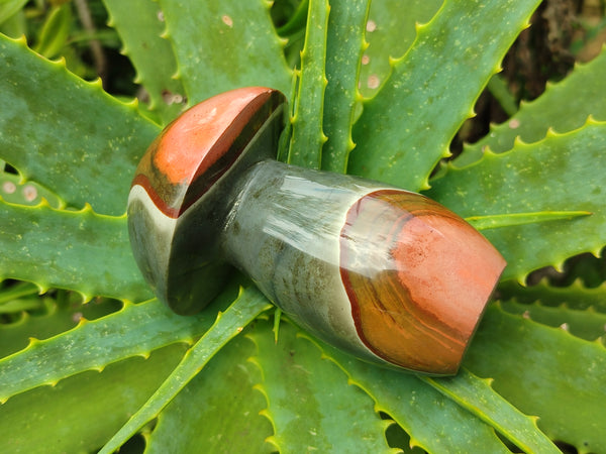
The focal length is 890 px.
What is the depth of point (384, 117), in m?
0.313
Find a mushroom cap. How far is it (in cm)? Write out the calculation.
Pixel: (198, 192)
Edges: (156, 293), (240, 89)
Span in the image = √((240 - 156)² + (293 - 89)²) = 221 px
True span ≈ 6.7 cm
Distance from the camera = focal length × true span / span in the image = 890 × 6.7 / 221 = 27.0 cm
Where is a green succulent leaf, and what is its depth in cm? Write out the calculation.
Pixel: (521, 218)
Edges: (467, 221), (591, 213)
Span in the image = √((591 - 467)² + (221 - 213)²) = 124 px
True span ≈ 3.9 cm
Distance from the camera = focal length × true span / span in the image = 890 × 3.9 / 124 = 28.0 cm
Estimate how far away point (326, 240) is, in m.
0.256
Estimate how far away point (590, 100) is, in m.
0.342
